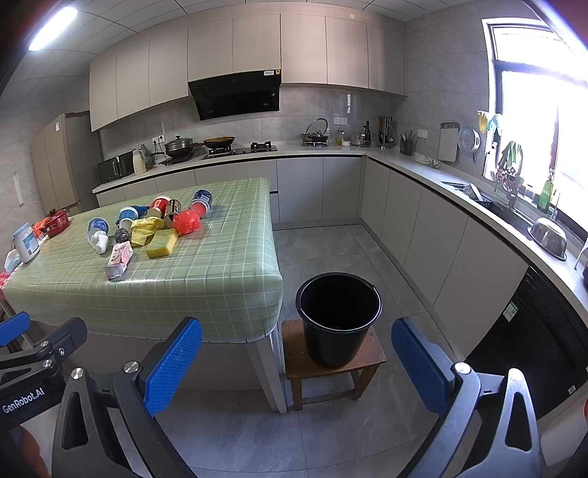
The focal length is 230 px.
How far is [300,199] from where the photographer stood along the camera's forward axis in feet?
7.00

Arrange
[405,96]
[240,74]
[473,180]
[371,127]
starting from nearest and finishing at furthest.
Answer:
[473,180] → [240,74] → [405,96] → [371,127]

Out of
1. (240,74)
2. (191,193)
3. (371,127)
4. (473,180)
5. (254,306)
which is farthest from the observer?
(371,127)

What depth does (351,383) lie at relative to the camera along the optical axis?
96.7 centimetres

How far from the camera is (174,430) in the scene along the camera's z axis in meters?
0.72

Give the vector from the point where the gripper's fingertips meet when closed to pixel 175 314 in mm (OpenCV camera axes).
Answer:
(-240, 84, 261)

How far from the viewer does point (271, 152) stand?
185.3cm

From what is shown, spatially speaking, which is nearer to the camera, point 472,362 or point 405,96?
point 472,362

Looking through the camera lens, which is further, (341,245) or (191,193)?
(341,245)

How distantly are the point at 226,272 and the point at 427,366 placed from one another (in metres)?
0.37

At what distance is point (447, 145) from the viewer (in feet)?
4.64

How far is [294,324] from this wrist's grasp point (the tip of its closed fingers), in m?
0.74

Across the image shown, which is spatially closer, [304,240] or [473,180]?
[473,180]

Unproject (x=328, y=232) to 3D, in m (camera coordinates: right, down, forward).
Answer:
(0.321, -0.211, 2.245)

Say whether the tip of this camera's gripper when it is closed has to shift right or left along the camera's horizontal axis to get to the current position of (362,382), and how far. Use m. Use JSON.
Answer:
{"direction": "right", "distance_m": 0.276}

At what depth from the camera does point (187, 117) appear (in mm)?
1939

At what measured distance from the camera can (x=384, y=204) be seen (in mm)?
1760

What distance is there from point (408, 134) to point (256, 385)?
2428 millimetres

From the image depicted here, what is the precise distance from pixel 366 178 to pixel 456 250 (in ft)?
4.16

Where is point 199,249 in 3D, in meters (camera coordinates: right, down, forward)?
(-0.214, -0.009, 0.466)

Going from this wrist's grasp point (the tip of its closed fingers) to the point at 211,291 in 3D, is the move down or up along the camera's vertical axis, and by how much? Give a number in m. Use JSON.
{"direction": "down", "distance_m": 0.031}

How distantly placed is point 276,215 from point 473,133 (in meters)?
1.93

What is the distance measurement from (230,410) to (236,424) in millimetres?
81

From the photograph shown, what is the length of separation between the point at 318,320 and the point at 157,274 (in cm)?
53.8

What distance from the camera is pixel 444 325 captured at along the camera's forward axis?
3.715ft

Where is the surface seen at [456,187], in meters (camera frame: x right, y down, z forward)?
(1.006, -0.416, 1.113)

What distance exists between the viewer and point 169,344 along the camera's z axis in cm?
8.3
